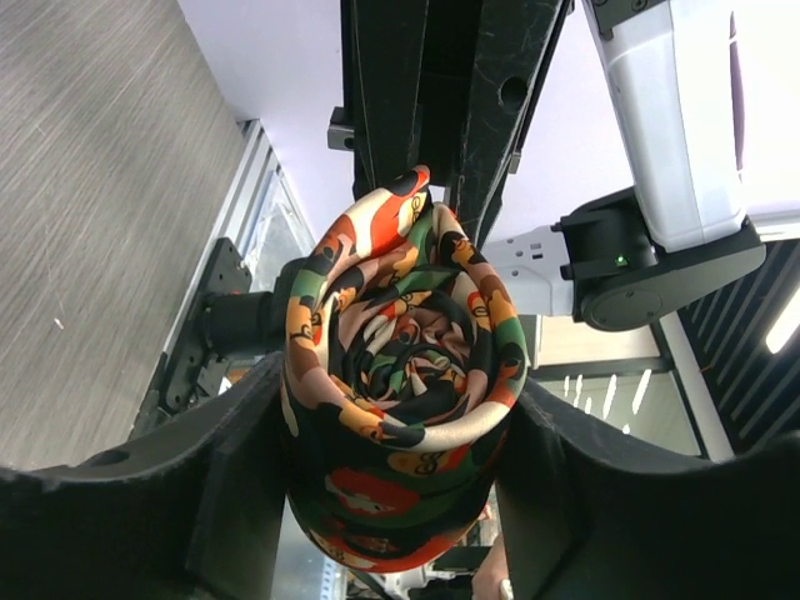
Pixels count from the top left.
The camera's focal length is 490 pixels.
Input: Please, the length of the fabric, in cm? A rough figure will do. Return JSON.
Output: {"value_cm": 10}
Input: For the fabric, is its width over 2 centimeters? Return JSON.
Output: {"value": true}
Input: How much distance separates the camera from the fabric, in cm? A rough figure will do. Return JSON.
Output: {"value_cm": 12}
